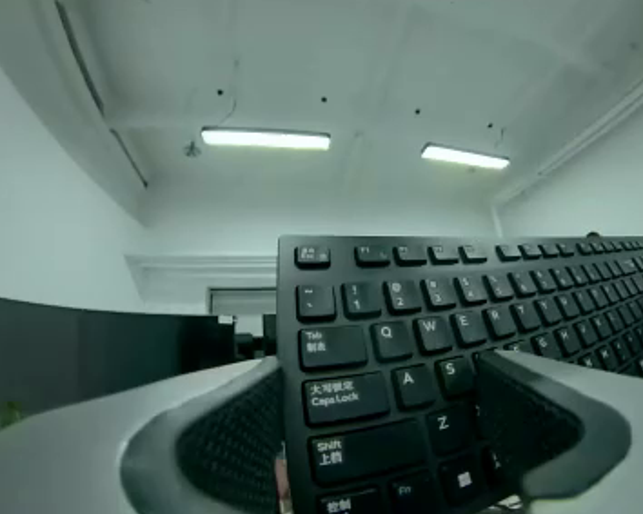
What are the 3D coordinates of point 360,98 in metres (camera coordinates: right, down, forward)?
(0.370, -1.693, 2.626)

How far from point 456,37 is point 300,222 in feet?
9.42

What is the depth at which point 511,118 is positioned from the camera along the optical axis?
2.68 meters

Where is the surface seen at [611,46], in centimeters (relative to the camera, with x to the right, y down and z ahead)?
(297.3, -221.5, 135.8)

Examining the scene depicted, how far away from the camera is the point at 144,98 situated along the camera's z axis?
8.253 feet

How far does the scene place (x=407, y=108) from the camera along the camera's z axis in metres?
2.71

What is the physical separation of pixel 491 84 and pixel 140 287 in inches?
193.42

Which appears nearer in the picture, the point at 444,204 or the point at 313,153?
the point at 313,153

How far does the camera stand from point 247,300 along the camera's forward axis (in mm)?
3780

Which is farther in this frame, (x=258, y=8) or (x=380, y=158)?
(x=380, y=158)

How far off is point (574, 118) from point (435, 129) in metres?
2.10

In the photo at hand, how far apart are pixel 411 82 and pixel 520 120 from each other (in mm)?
1699

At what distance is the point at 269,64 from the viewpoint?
2247 mm

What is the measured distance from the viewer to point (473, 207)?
4.00m

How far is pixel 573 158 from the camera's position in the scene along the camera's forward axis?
8.262 feet

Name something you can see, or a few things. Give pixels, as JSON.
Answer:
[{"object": "keyboard", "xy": [415, 360]}]

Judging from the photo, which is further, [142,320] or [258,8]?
[258,8]

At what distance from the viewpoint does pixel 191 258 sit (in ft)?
10.78
